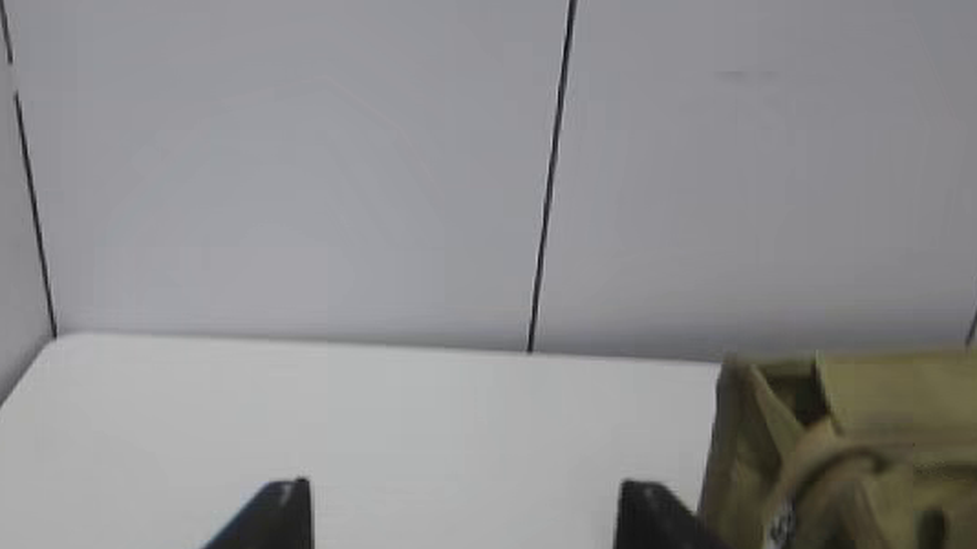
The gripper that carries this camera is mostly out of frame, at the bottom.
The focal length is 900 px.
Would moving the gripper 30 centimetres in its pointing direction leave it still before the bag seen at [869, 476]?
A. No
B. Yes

A.

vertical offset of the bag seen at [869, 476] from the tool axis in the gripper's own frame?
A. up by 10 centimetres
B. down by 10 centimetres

B.

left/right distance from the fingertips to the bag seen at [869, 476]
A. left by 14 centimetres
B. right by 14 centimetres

B.

